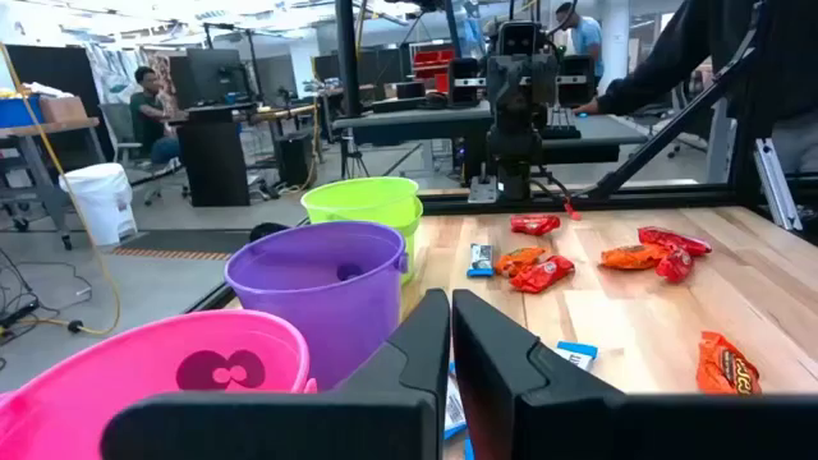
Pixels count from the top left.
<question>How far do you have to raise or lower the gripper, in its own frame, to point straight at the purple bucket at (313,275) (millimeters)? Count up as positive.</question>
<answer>-125</answer>
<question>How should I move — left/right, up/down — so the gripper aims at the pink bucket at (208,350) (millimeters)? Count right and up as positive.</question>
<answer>(-142, -106)</answer>
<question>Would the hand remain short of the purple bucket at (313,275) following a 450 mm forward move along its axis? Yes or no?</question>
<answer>no</answer>
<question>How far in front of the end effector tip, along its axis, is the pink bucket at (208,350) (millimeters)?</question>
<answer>126</answer>
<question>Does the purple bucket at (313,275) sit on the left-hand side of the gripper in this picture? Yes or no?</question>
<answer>yes</answer>
